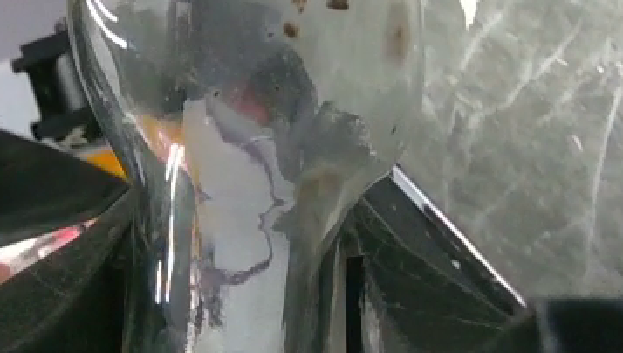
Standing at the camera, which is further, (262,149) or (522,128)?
(522,128)

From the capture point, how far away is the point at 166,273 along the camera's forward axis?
0.349ft

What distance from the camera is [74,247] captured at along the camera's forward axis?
0.339 ft

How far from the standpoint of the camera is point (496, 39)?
1.021 feet

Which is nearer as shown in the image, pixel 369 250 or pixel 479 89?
pixel 369 250

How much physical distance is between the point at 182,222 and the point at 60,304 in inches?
1.02

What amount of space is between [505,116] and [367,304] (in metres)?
0.248

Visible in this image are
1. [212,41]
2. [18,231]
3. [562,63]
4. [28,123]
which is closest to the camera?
[212,41]

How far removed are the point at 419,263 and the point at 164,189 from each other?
0.036 m

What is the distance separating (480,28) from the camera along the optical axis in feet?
1.038

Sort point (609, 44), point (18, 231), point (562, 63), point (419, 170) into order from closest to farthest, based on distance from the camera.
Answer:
point (18, 231) → point (609, 44) → point (562, 63) → point (419, 170)

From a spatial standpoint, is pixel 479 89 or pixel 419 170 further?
pixel 419 170

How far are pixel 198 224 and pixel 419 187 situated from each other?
308 mm

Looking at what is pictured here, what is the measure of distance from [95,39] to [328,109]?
3.4 cm

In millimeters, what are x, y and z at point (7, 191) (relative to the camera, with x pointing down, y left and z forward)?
(4, 79, 194)

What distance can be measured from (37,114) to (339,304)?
417 mm

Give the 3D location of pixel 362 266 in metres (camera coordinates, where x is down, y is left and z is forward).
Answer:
(0.011, -0.006, 0.098)

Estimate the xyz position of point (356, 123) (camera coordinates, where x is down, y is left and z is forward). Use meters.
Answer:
(-0.008, -0.007, 0.111)

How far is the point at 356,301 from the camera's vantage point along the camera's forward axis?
3.86 inches

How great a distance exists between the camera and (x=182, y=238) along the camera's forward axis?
4.13 inches

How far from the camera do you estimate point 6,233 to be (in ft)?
0.588

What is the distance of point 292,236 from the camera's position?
0.351ft

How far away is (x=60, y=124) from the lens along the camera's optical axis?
0.479m
